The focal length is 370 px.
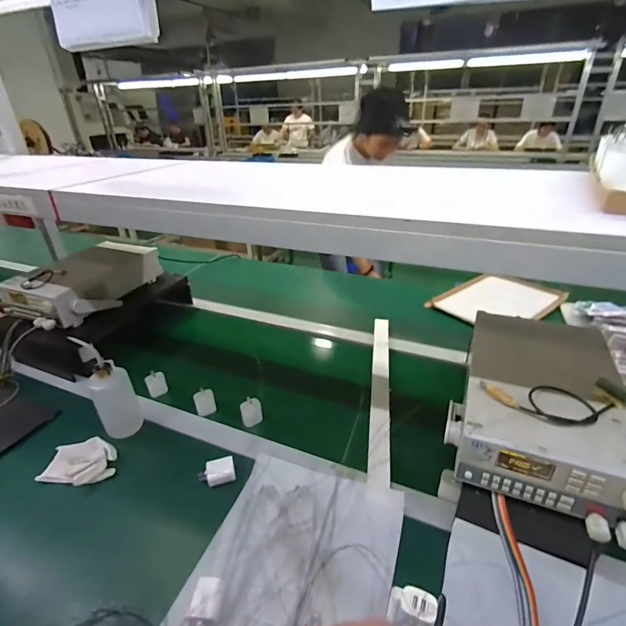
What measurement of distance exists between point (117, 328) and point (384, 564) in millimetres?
883

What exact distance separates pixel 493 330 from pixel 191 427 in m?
0.654

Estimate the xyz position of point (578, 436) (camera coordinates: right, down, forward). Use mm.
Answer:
(339, 157, 471)

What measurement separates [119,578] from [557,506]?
73.1 centimetres

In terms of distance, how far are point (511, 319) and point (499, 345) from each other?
0.104m

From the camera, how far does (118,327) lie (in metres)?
1.037

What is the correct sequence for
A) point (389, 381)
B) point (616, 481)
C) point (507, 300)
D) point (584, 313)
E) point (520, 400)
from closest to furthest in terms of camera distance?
point (616, 481) → point (520, 400) → point (389, 381) → point (584, 313) → point (507, 300)

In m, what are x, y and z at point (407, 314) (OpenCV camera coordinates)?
(0.355, 0.005, 1.384)

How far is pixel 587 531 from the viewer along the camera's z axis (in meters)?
0.447

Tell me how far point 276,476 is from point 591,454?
442 millimetres

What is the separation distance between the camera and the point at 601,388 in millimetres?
522

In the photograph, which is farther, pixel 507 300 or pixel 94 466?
pixel 507 300

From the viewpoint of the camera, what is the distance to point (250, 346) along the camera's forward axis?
1331 mm

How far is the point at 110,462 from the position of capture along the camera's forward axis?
2.257ft

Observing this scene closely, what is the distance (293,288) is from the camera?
4.878 feet

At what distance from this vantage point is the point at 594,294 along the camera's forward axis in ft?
4.382

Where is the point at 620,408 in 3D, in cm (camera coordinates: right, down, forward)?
(42.3, 13.1, 50.8)

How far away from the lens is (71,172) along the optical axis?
111.2cm

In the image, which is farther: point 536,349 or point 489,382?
point 536,349

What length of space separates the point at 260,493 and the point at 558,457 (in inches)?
16.44

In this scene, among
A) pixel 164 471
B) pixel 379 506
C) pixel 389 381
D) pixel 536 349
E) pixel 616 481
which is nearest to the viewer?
pixel 616 481

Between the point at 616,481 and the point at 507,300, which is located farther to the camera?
the point at 507,300

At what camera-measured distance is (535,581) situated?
46.9cm
